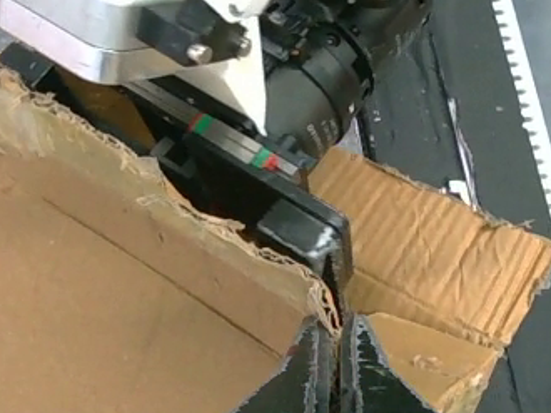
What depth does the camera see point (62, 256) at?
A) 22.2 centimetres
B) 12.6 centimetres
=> A
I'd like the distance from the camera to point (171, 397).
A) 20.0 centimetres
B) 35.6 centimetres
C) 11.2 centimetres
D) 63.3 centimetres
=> A
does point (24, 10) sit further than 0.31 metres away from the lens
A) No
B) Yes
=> A
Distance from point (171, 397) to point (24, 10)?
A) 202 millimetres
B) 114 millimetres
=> B
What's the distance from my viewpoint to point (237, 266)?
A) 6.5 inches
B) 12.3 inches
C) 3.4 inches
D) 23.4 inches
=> A
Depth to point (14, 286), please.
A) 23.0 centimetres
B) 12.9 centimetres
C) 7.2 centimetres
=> A
